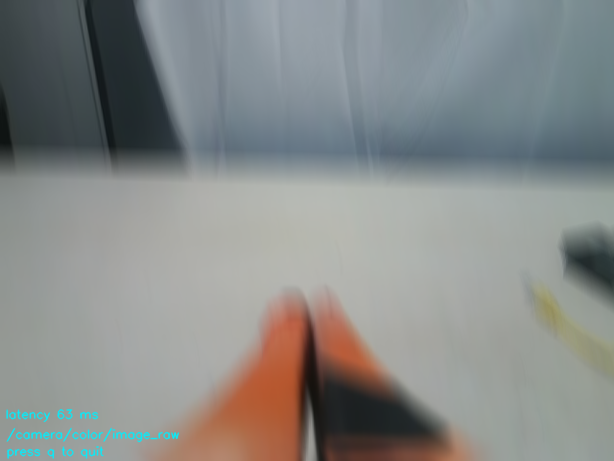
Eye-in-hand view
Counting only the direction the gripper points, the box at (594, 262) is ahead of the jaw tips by 32.0 centimetres.
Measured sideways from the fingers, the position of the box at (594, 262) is 28.2 centimetres to the right.
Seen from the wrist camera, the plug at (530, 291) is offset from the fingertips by 21.4 centimetres to the right.
